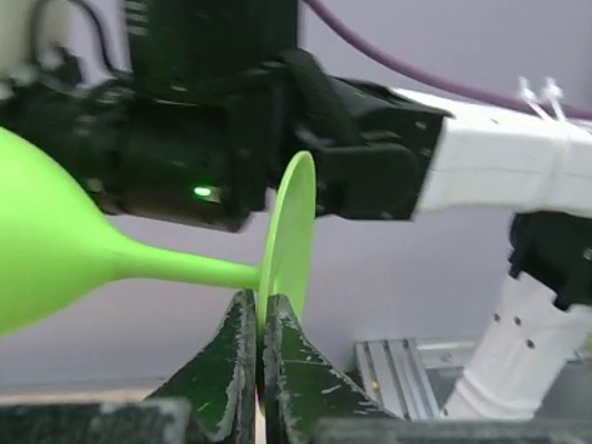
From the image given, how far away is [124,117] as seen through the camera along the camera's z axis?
0.772ft

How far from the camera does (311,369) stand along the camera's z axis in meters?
0.093

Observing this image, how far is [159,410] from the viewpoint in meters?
0.034

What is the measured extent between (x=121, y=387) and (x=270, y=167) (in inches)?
26.21

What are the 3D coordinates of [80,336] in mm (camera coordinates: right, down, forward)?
(-319, 169, 800)

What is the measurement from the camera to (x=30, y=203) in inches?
5.73

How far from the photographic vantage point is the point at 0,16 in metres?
0.219

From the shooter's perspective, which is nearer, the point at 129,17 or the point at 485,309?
the point at 129,17

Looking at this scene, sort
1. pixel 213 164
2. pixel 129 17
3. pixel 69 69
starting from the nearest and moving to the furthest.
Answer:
pixel 129 17 < pixel 213 164 < pixel 69 69

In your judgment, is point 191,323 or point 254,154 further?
point 191,323

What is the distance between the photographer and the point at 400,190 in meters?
0.257

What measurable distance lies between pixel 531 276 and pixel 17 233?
0.379 m

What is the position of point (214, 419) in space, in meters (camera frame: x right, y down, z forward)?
(-0.010, 0.025, 0.070)

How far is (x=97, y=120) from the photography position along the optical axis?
237 mm

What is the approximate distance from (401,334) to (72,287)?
0.739 metres

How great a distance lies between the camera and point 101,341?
809 mm

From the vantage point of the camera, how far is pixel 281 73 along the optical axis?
8.86 inches

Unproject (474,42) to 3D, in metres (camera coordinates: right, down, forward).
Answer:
(0.193, -0.196, 0.623)

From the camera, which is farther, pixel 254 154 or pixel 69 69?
pixel 69 69

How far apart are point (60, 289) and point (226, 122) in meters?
0.102

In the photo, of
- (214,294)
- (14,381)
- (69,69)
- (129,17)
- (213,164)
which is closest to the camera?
(129,17)

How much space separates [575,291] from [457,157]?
7.05 inches

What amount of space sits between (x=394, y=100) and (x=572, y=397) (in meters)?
0.645
